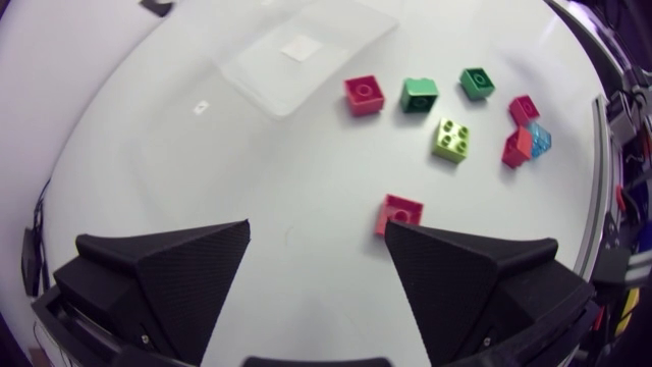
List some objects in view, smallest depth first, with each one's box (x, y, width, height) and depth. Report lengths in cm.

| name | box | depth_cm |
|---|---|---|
| lime green toy block | [432, 118, 38, 45] | 17.9 |
| red toy block | [375, 195, 49, 40] | 18.5 |
| lime green toy block | [400, 78, 38, 35] | 18.8 |
| lime green toy block | [459, 68, 36, 32] | 20.2 |
| red toy block | [344, 75, 41, 41] | 20.4 |
| clear plastic container | [176, 0, 226, 118] | 26.8 |

